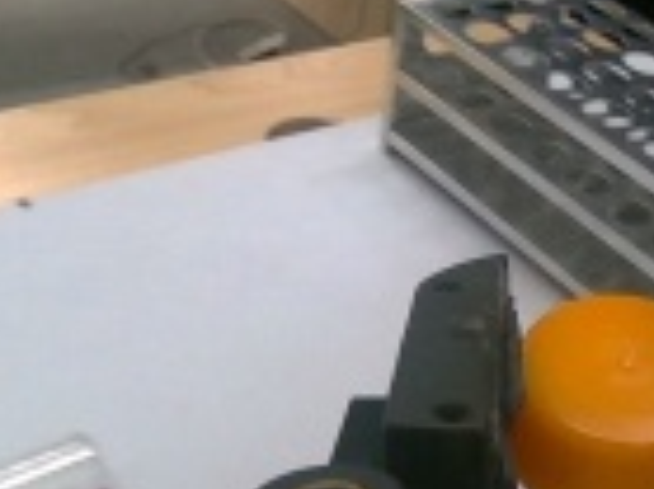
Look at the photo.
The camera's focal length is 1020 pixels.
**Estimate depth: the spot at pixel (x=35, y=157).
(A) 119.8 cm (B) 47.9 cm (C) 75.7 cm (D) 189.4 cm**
B

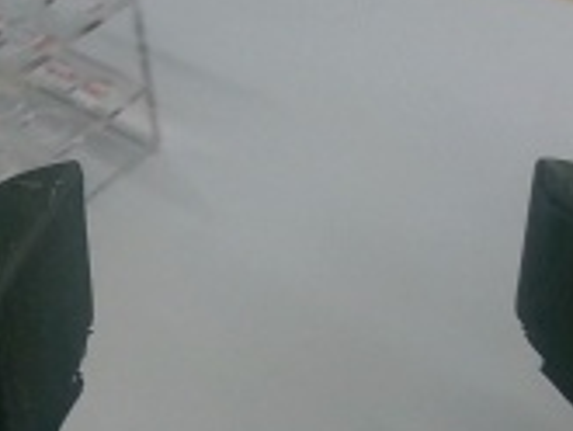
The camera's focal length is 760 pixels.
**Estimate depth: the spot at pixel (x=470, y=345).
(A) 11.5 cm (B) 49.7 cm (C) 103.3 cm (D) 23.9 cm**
D

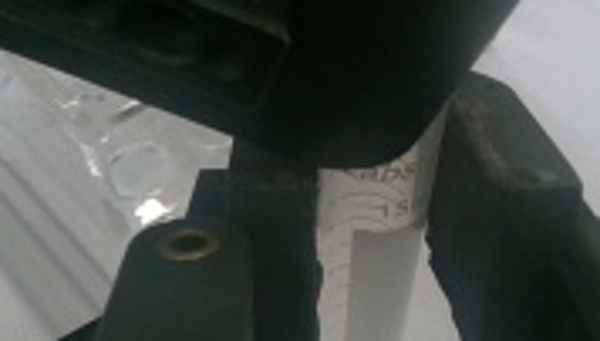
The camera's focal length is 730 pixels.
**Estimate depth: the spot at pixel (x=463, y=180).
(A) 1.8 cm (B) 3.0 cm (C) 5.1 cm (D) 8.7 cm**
D

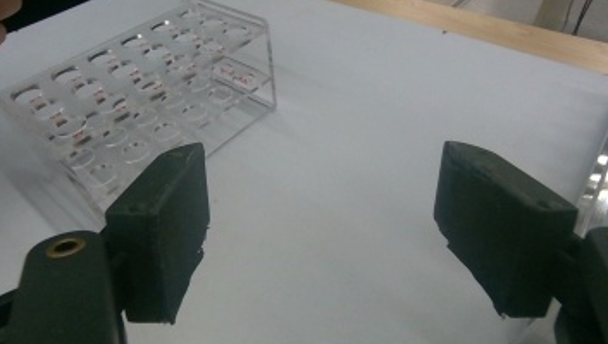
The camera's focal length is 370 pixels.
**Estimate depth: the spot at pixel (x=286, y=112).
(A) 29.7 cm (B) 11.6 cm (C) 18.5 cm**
A

